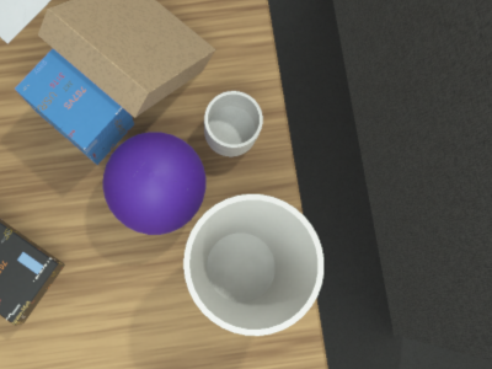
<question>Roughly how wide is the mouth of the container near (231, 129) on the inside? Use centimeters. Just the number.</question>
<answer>3.4</answer>
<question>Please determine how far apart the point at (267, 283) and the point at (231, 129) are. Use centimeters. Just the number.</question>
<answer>10.9</answer>
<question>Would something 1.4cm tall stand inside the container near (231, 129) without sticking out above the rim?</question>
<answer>Yes.</answer>
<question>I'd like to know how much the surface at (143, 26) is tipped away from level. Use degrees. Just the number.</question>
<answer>42</answer>
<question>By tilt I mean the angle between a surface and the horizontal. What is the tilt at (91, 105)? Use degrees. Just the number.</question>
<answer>0</answer>
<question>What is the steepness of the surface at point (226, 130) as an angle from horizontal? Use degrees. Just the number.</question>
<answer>0</answer>
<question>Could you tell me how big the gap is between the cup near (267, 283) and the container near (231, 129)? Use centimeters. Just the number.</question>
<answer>4.7</answer>
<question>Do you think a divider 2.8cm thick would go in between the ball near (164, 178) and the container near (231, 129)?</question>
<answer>No.</answer>
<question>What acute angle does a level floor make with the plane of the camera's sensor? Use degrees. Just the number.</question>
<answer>10</answer>
